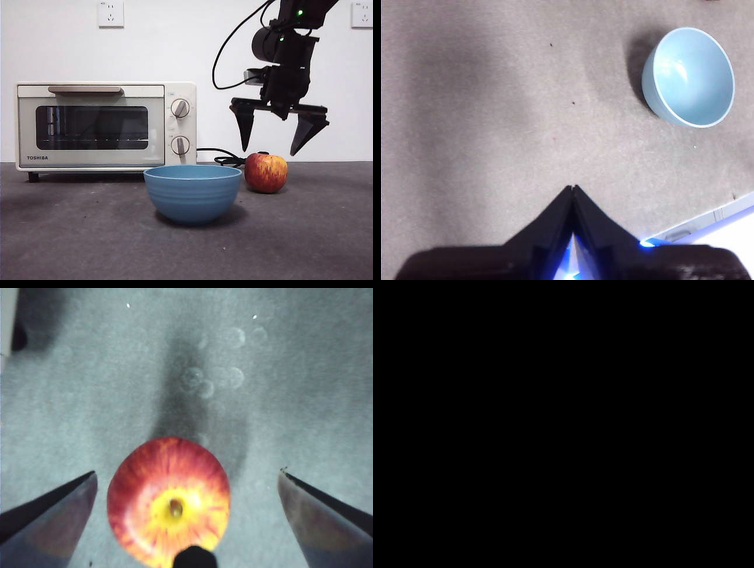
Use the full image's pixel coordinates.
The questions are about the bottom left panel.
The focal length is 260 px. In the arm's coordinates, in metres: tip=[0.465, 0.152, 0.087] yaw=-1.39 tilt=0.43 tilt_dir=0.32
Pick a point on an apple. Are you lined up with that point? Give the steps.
Apple: at (169, 500)
Spot straight below the gripper: (191, 476)
Gap right in the image ≈ -0.013 m
Gap up in the image ≈ -0.013 m
Image right, in the arm's axes = (cos(yaw), sin(yaw)) = (cos(-1.39), sin(-1.39)) = (0.180, -0.984)
Image up, in the arm's axes = (-sin(yaw), cos(yaw)) = (0.984, 0.180)
Move = gap right × image right + gap up × image up = -0.013 × (0.180, -0.984) + (-0.013) × (0.984, 0.180) = (-0.015, 0.010) m
Target = tip + move = (0.465, 0.152) + (-0.015, 0.010) = (0.450, 0.162) m
Length of the move = √((-0.015)² + 0.010²) = 0.018 m
Lined up (within 0.02 m)? 0.018 < 0.02, so yes
